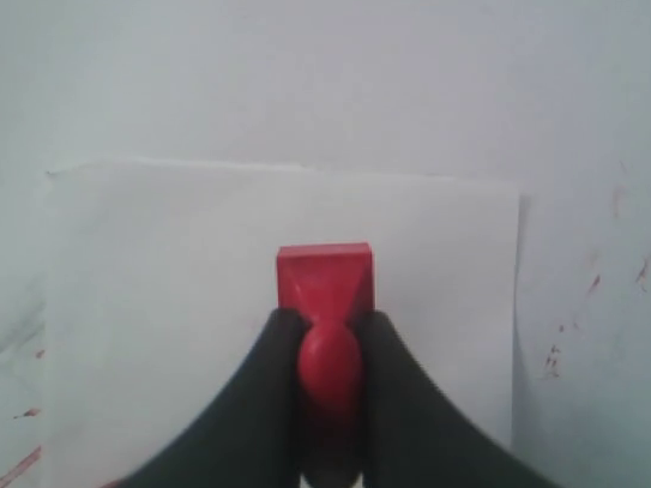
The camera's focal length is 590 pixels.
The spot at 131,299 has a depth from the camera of 180mm.
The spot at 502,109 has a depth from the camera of 173mm.
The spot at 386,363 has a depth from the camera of 95mm.
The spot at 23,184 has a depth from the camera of 181mm.
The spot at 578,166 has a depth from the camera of 172mm.
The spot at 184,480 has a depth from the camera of 68mm.
